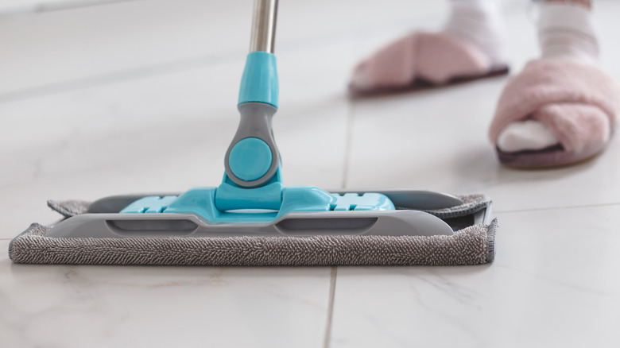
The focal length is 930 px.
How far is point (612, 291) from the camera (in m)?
0.698
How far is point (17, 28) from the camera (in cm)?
171.3
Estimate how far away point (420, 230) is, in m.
0.756
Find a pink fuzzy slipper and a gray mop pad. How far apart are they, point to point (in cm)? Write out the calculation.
Pink fuzzy slipper: at (420, 65), depth ≈ 144.5 cm
Gray mop pad: at (259, 246), depth ≈ 76.2 cm
Offset across the image ≈ 31.2 cm
Depth offset = 144.5 - 76.2 = 68.3 cm
Total distance = sqrt(offset across the image^2 + depth offset^2) = sqrt(31.2^2 + 68.3^2) = 75.1 cm
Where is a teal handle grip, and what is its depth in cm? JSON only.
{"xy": [259, 79], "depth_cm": 82.2}
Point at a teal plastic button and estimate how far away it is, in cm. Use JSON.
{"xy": [249, 159], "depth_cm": 79.4}
